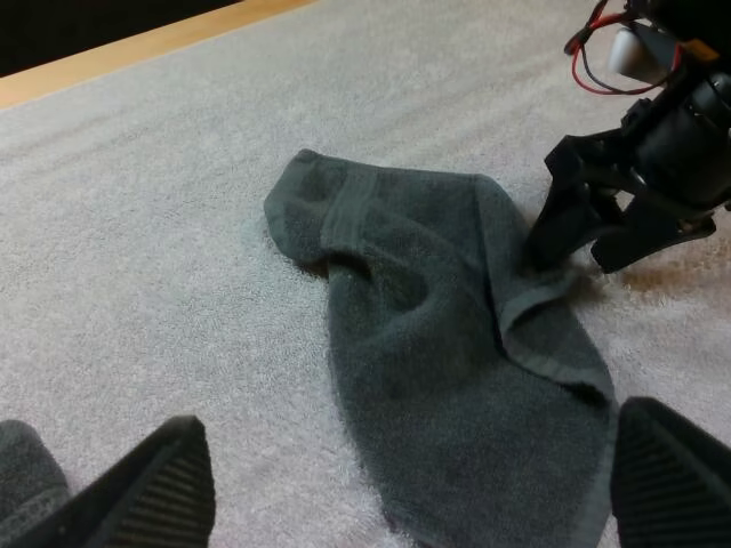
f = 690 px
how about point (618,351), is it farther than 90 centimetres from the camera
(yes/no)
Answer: no
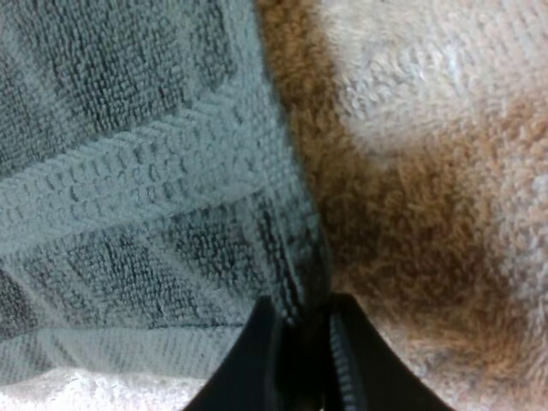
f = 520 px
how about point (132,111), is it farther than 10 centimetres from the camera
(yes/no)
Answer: yes
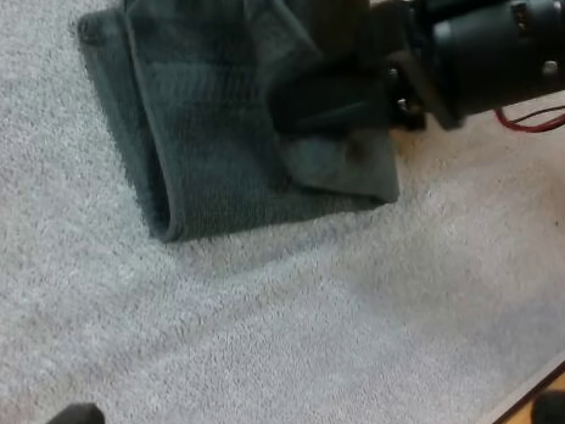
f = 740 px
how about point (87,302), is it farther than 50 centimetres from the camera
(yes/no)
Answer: no
